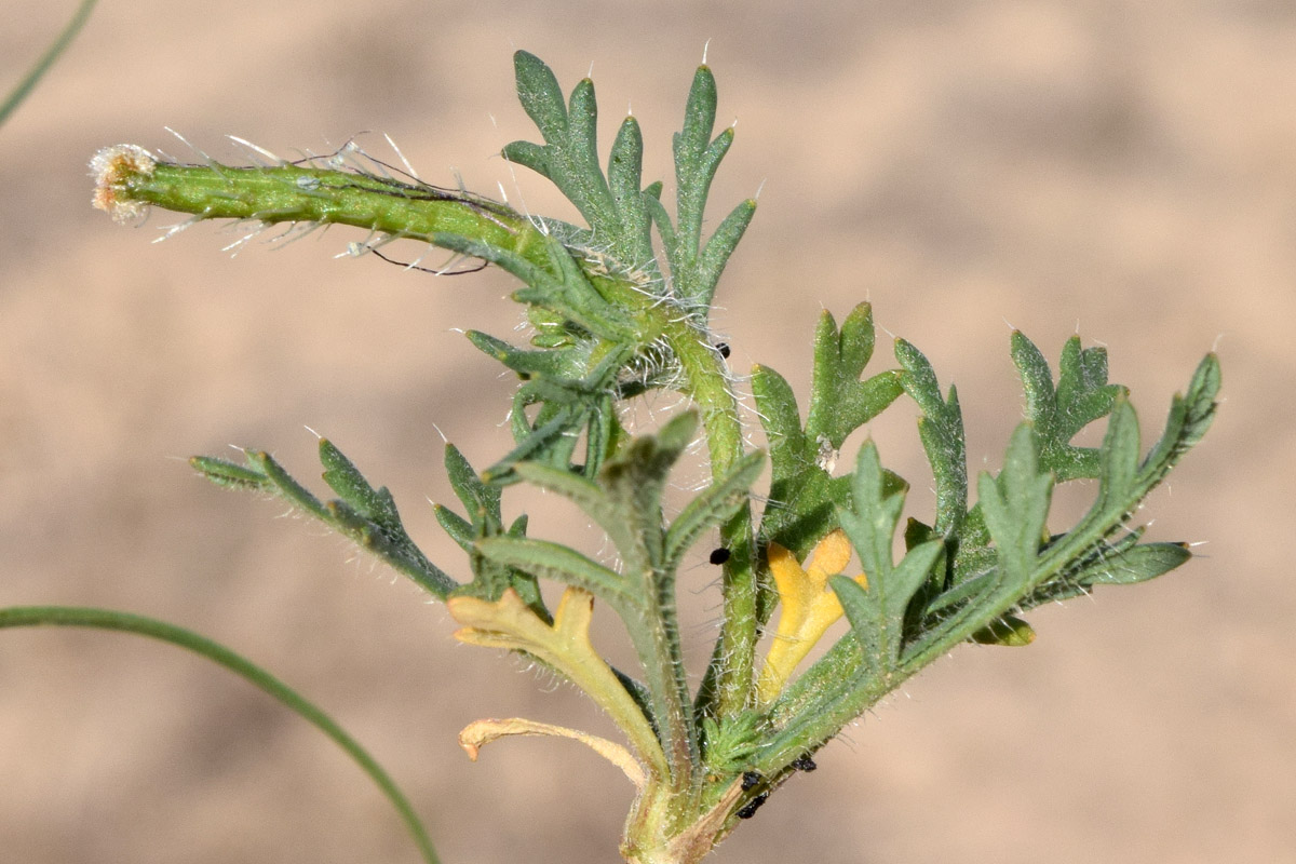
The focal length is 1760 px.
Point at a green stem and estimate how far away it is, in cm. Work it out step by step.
Location: (731, 531)
Endpoints: (700, 333), (743, 706)
Span in the image = sqrt((743 - 700)^2 + (706 - 333)^2) = 375 px
Real span: about 2.2 cm
Distance = focal length * real span / span in the image = 1760 * 2.2 / 375 = 10.3 cm
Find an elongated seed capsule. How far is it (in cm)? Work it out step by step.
Location: (305, 199)
Endpoints: (91, 171), (538, 233)
Span in the image = sqrt((538 - 91)^2 + (233 - 171)^2) = 451 px
Real span: about 2.5 cm
Distance = focal length * real span / span in the image = 1760 * 2.5 / 451 = 9.8 cm
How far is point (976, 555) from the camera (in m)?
0.108
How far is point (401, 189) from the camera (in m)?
0.102
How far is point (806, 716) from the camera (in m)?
0.104
